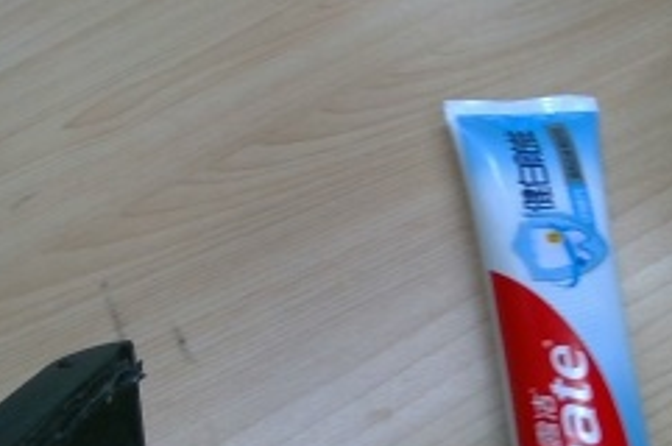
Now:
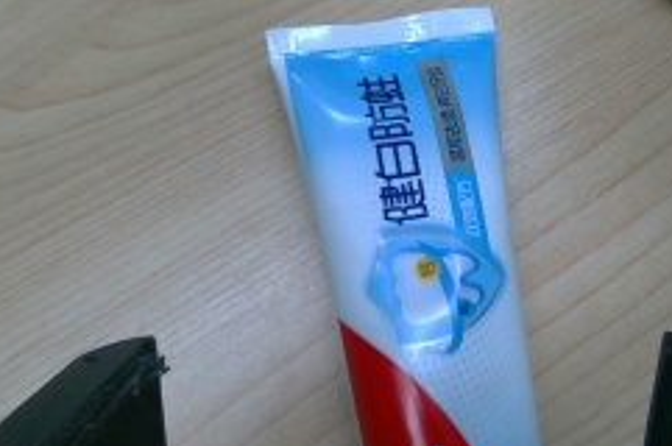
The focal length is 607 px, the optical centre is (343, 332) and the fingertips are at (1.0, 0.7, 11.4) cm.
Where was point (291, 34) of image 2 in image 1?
[461, 104]
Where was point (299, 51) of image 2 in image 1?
[466, 114]
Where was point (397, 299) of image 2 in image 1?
[533, 254]
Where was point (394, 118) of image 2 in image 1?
[531, 152]
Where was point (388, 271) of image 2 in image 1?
[527, 237]
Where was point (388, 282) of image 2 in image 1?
[527, 244]
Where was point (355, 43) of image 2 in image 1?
[503, 111]
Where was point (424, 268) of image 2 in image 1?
[552, 237]
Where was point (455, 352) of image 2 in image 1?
[574, 287]
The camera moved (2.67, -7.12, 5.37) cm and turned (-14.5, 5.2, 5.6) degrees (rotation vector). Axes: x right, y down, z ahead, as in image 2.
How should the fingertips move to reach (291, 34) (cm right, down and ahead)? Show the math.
Same point in image 1: (461, 104)
Lens distortion: small
Without the rotation = (461, 104) rotated by (14.5, -5.2, -5.6) degrees = (383, -99)
Shift in y = -99 - 34 = -133 px
Pixels from centre = -99 - 332 = -431 px
Depth = (focal length * move down - pixels from centre * move ahead) / shift = (607 * (-7.12) - (-431) * 5.37) / (-133) = (-4321.84 - (-2314.47)) / (-133) = -2007.37 / (-133) = 15.1 cm
Right of the camera = (x - centre x) * depth / focal length = (291 - 343) * 15.1 / 607 = -1.3 cm
Down from the camera = (y - centre y) * depth / focal length = (34 - 332) * 15.1 / 607 = -7.4 cm
Offset = (right, down, depth) - fingertips = (-1.3, -7.4, 15.1) - (1.0, 0.7, 11.4) = (-2.3, -8.1, 3.7) cm
Would the fingertips close on that exact spot? no
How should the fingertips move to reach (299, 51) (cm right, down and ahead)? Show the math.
Same point in image 1: (466, 114)
Lens distortion: small
Without the rotation = (466, 114) rotated by (14.5, -5.2, -5.6) degrees = (390, -87)
Shift in y = -87 - 51 = -138 px
Pixels from centre = -87 - 332 = -419 px
Depth = (focal length * move down - pixels from centre * move ahead) / shift = (607 * (-7.12) - (-419) * 5.37) / (-138) = (-4321.84 - (-2250.03)) / (-138) = -2071.81 / (-138) = 15.0 cm
Right of the camera = (x - centre x) * depth / focal length = (299 - 343) * 15.0 / 607 = -1.1 cm
Down from the camera = (y - centre y) * depth / focal length = (51 - 332) * 15.0 / 607 = -6.9 cm
Offset = (right, down, depth) - fingertips = (-1.1, -6.9, 15.0) - (1.0, 0.7, 11.4) = (-2.1, -7.6, 3.6) cm
Would the fingertips close on that exact spot? no
